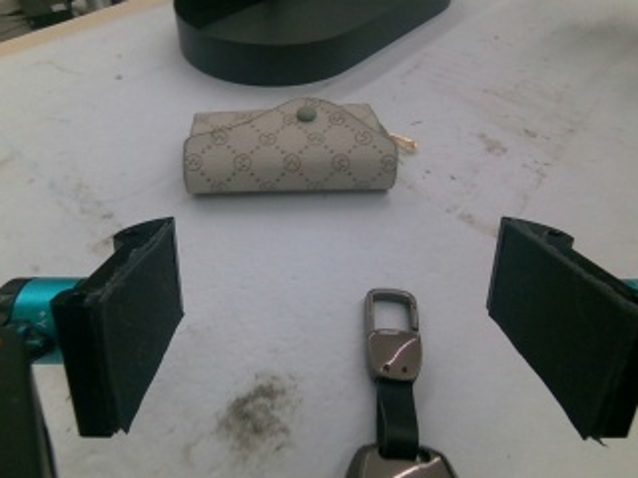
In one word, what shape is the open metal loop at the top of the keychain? Rectangular
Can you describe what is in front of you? I see a pale, scuffed surface with a beige patterned pouch lying on it and a metal keychain with a black strap closer to me. Two black gripper pads are at the left and right, and a dark object with a rounded base stands at the back.
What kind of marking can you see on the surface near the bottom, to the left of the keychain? There is a dark, smudgy stain on the pale surface.
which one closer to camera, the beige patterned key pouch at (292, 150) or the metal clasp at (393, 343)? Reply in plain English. The metal clasp is nearer.
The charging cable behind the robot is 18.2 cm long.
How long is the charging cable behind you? It is 18.2 cm long.
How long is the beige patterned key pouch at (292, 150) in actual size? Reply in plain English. Maybe 11.1 cm.
